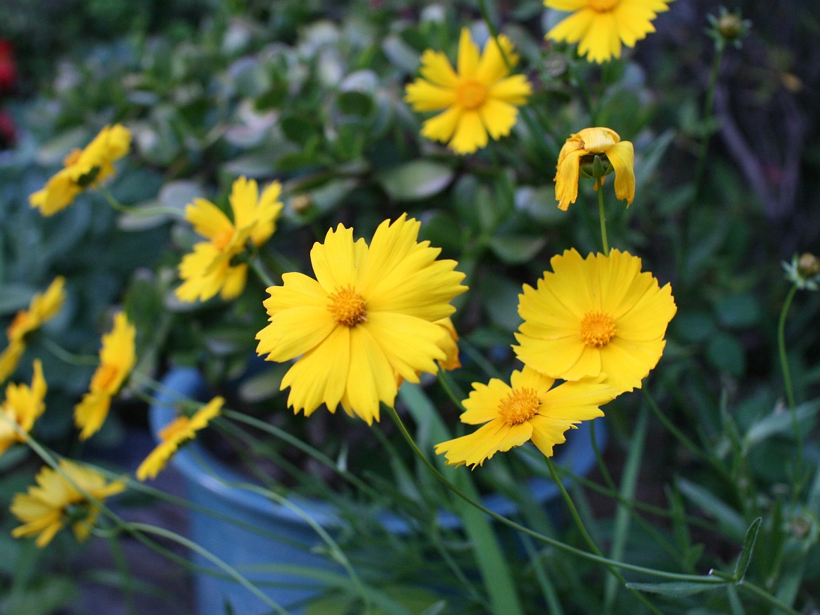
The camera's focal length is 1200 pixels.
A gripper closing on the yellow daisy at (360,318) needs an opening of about 54 millimetres.
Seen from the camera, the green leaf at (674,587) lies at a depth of 316 millimetres.
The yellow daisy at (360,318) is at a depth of 311 millimetres.
